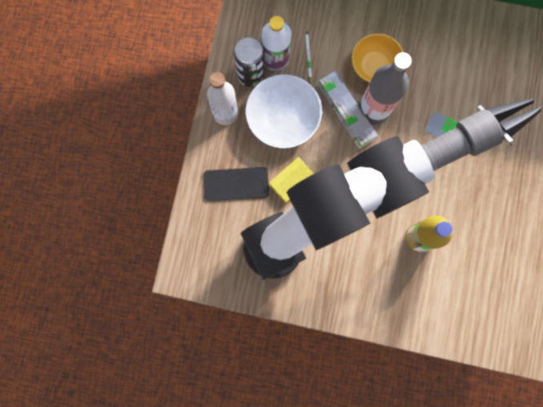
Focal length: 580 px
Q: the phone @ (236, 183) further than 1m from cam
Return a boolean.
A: true
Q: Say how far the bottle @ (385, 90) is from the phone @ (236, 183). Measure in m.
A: 0.40m
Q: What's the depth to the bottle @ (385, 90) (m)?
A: 1.21m
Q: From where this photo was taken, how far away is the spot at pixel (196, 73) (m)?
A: 2.26m
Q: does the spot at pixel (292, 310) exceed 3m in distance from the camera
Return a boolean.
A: false
